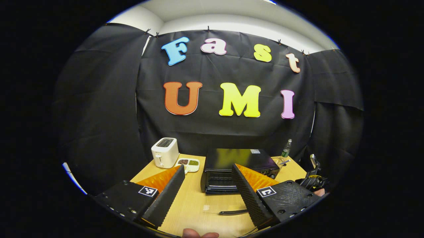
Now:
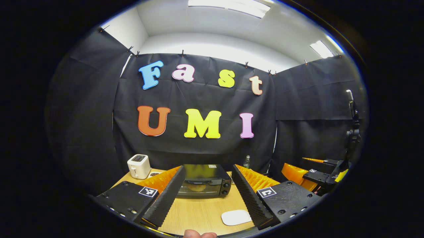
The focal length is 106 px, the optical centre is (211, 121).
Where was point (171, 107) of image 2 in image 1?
[203, 81]
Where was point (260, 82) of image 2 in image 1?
[296, 60]
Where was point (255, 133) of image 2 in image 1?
[295, 113]
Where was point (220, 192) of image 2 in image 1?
hidden
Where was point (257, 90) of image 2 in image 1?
[295, 67]
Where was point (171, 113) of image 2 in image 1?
[204, 88]
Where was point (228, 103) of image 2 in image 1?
[267, 79]
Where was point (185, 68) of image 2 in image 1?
[214, 41]
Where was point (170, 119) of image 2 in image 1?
[203, 95]
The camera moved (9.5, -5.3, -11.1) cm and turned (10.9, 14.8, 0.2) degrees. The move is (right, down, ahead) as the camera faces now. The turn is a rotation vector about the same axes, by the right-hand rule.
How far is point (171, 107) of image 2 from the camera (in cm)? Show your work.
In image 1: (203, 81)
Lens distortion: too large to triangulate
Depth by eye ≈ 86.5 cm
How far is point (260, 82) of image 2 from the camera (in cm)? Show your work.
In image 1: (296, 60)
Lens distortion: too large to triangulate
Depth by eye ≈ 107.4 cm
